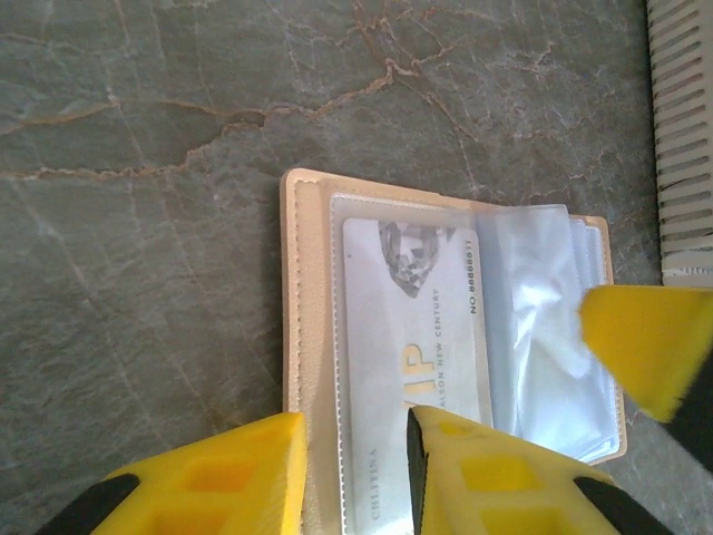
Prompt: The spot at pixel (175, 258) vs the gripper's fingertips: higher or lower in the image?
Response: The spot at pixel (175, 258) is higher in the image.

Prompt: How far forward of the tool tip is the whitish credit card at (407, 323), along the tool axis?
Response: Still 4.0 centimetres.

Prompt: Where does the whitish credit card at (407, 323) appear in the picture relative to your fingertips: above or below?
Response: The whitish credit card at (407, 323) appears above the fingertips in the picture.

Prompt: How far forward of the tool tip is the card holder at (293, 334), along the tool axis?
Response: Still 2.2 centimetres.

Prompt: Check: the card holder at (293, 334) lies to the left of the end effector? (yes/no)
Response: yes

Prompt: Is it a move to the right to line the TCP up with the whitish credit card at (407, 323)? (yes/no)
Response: yes

